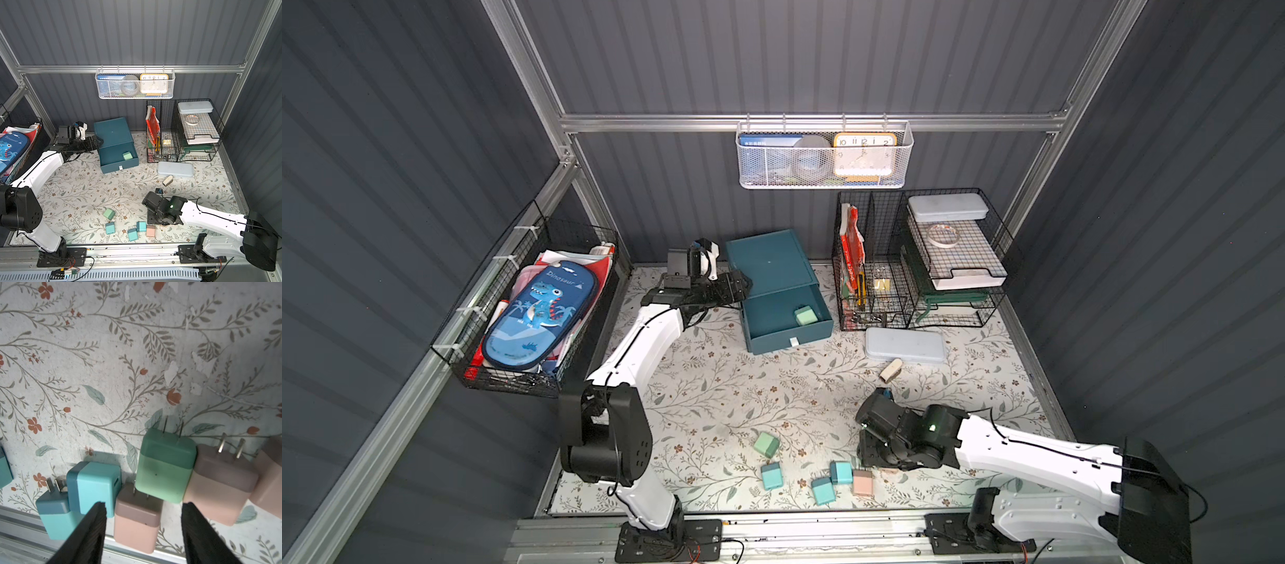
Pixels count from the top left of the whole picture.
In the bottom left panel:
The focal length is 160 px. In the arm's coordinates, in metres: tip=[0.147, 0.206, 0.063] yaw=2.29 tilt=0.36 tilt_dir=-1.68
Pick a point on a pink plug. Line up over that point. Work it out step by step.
Pink plug: at (137, 516)
Where the gripper would land: (157, 481)
Offset right in the image ≈ -0.017 m
Offset up in the image ≈ -0.033 m
Image right, in the arm's axes = (cos(yaw), sin(yaw)) = (cos(2.29), sin(2.29)) = (-0.659, 0.752)
Image up, in the arm's axes = (-sin(yaw), cos(yaw)) = (-0.752, -0.659)
Move = offset right * image right + offset up * image up = -0.017 * (-0.659, 0.752) + (-0.033) * (-0.752, -0.659) = (0.036, 0.009) m
Goal = tip + move = (0.147, 0.206) + (0.036, 0.009) = (0.183, 0.215) m
Distance to move = sqrt(0.036^2 + 0.009^2) = 0.037 m
Lined up to begin with (within 0.02 m)? 0.037 >= 0.02, so no
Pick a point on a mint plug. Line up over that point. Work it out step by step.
Mint plug: at (165, 468)
Where the gripper would land: (157, 481)
Offset right in the image ≈ 0.005 m
Offset up in the image ≈ 0.012 m
Image right, in the arm's axes = (cos(yaw), sin(yaw)) = (cos(2.29), sin(2.29)) = (-0.659, 0.752)
Image up, in the arm's axes = (-sin(yaw), cos(yaw)) = (-0.752, -0.659)
Move = offset right * image right + offset up * image up = 0.005 * (-0.659, 0.752) + 0.012 * (-0.752, -0.659) = (-0.012, -0.004) m
Goal = tip + move = (0.147, 0.206) + (-0.012, -0.004) = (0.135, 0.202) m
Distance to move = sqrt((-0.012)^2 + (-0.004)^2) = 0.013 m
Lined up to begin with (within 0.02 m)? 0.013 < 0.02, so yes
